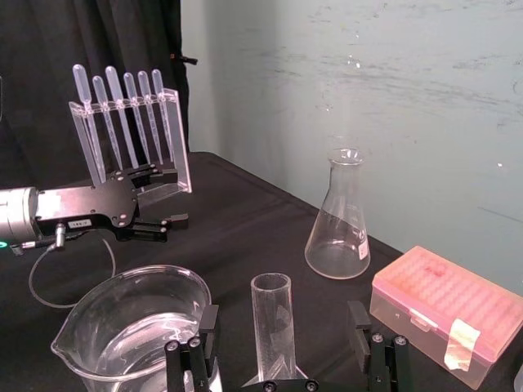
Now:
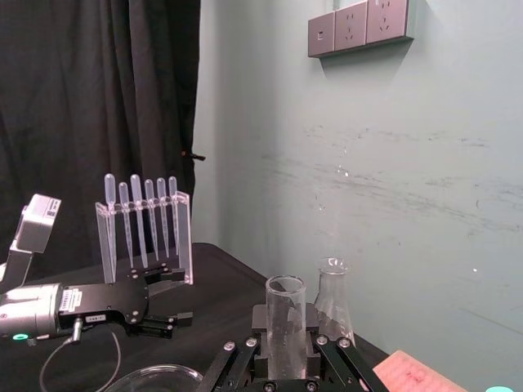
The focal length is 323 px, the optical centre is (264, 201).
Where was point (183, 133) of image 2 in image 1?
[169, 30]
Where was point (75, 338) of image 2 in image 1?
[58, 244]
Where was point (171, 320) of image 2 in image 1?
[164, 222]
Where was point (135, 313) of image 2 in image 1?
[123, 216]
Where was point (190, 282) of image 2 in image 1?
[189, 191]
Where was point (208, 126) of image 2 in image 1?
[198, 22]
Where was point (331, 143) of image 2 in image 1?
[341, 28]
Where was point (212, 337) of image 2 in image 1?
[213, 243]
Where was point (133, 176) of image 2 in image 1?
[108, 69]
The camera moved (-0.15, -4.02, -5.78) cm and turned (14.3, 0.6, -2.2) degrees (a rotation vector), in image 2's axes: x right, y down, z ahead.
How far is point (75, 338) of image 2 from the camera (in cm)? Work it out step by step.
In image 1: (58, 244)
Lens distortion: small
Without the rotation = (58, 244) rotated by (-14.3, -0.6, 2.2) degrees = (36, 322)
Shift in x = 36 − 75 = -39 px
Pixels from centre = 36 − 264 = -228 px
Depth = (focal length × move right − pixels from centre × move ahead) / shift = (323 × (-0.15) − (-228) × (-5.78)) / (-39) = (-48.45 − 1317.84) / (-39) = -1366.29 / (-39) = 35.0 cm
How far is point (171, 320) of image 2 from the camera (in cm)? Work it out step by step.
In image 1: (164, 222)
Lens distortion: small
Without the rotation = (164, 222) rotated by (-14.3, -0.6, 2.2) degrees = (153, 302)
Shift in x = 153 − 171 = -18 px
Pixels from centre = 153 − 264 = -111 px
Depth = (focal length × move right − pixels from centre × move ahead) / shift = (323 × (-0.15) − (-111) × (-5.78)) / (-18) = (-48.45 − 641.58) / (-18) = -690.03 / (-18) = 38.3 cm
